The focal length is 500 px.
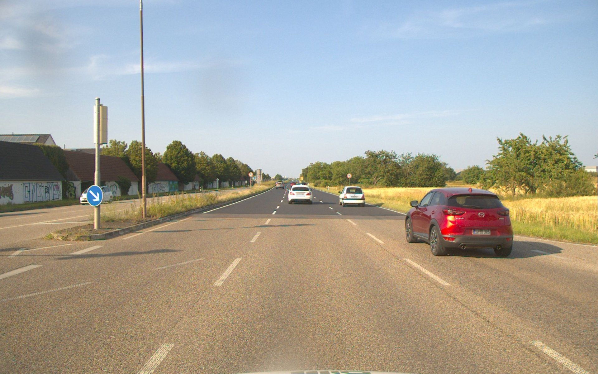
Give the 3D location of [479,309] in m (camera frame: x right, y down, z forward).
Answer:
(2.23, 1.52, 6.38)

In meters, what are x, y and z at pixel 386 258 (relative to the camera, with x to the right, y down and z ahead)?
(1.80, 1.54, 10.94)

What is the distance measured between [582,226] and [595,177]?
84.6 ft

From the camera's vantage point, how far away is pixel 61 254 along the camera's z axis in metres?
11.0

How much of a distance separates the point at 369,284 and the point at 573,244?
8.88m

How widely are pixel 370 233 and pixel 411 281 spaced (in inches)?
321

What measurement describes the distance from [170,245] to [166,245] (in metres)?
0.11

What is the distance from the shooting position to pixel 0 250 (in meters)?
11.6

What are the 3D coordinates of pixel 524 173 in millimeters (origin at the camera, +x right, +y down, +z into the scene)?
(17788, -792, 40554)

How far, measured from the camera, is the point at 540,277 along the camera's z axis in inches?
345

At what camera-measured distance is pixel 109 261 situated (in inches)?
395

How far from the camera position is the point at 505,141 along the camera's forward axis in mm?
42411

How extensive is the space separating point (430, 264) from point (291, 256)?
297 cm

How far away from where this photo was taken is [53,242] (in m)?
13.0

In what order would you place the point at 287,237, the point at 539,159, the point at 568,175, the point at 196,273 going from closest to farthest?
the point at 196,273 → the point at 287,237 → the point at 568,175 → the point at 539,159

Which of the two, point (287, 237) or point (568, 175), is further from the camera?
point (568, 175)

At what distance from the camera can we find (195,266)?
30.8 ft

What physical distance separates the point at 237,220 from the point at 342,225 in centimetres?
466

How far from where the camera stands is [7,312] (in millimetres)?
6077

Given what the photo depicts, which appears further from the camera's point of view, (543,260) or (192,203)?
(192,203)

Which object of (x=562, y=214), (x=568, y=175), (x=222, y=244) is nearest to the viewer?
(x=222, y=244)

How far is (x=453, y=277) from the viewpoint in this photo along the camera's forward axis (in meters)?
8.71
